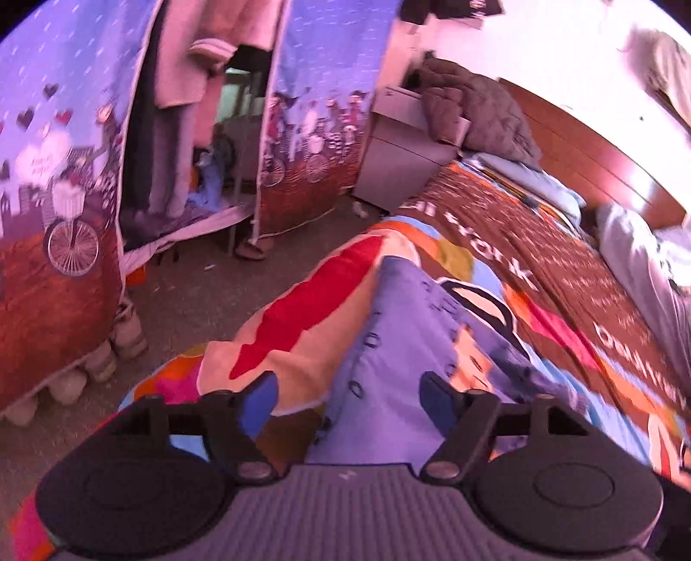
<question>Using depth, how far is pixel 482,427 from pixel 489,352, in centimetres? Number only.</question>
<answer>20.8</answer>
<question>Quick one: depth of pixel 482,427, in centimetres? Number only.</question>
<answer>7.5</answer>
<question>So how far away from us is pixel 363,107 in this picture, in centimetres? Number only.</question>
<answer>94.2</answer>
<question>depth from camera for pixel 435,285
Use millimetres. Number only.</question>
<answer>280</answer>
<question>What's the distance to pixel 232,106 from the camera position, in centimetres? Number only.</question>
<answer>104.8</answer>
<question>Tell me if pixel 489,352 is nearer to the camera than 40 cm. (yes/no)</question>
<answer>Yes</answer>
